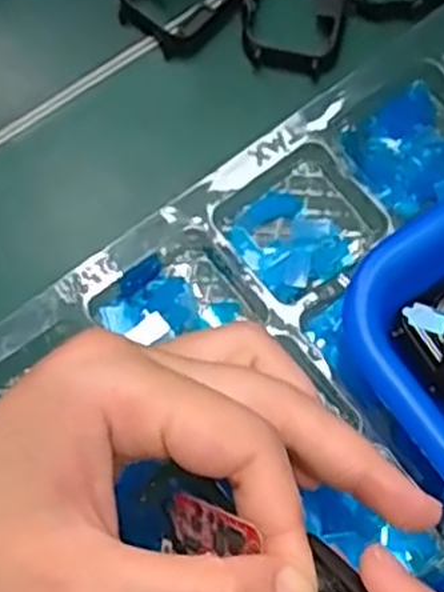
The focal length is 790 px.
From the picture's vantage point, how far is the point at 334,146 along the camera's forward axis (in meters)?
0.298

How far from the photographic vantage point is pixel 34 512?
16.4cm

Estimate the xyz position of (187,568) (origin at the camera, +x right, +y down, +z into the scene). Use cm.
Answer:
(-0.7, 5.6, 15.8)

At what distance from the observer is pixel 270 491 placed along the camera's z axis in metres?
0.172

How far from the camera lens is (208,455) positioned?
173 mm

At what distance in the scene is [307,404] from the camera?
0.642ft

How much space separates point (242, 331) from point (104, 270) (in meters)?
0.080

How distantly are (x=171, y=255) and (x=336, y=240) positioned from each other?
0.059m

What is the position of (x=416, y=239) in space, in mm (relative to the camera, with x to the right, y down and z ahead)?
(61, -17, 249)

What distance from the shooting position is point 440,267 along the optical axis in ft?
0.837

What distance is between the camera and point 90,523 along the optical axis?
16.4 cm

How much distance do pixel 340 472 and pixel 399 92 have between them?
170mm

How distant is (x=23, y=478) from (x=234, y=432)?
4.6 centimetres

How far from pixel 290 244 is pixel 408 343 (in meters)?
0.064

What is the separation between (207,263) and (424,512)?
0.434 feet

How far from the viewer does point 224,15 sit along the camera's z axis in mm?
324

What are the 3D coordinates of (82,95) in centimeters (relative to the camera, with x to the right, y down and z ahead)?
(-5.1, -7.1, 31.5)

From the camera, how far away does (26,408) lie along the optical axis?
0.174 metres
